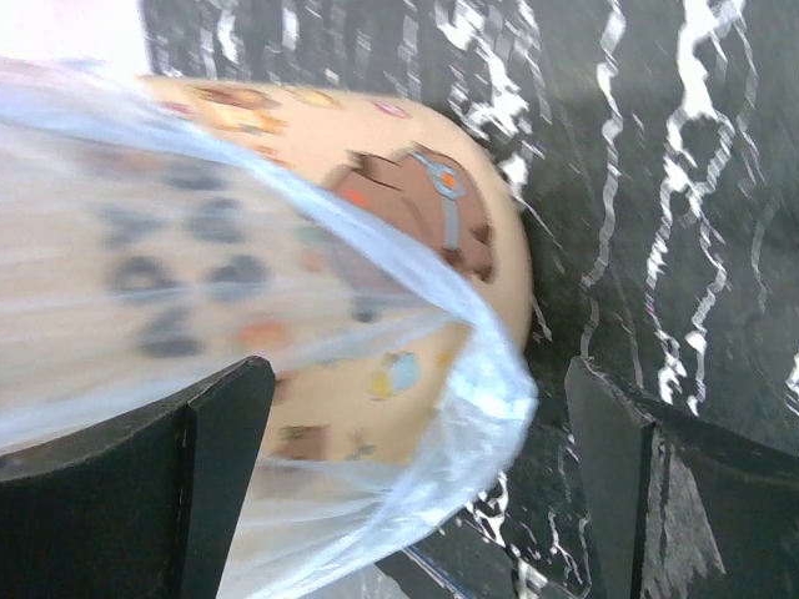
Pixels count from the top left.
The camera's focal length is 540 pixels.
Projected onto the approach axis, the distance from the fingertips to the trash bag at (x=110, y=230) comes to 0.029 metres.
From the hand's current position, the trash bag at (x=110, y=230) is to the left.
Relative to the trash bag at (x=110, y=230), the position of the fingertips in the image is lower.
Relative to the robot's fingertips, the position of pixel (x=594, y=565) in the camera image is lower.
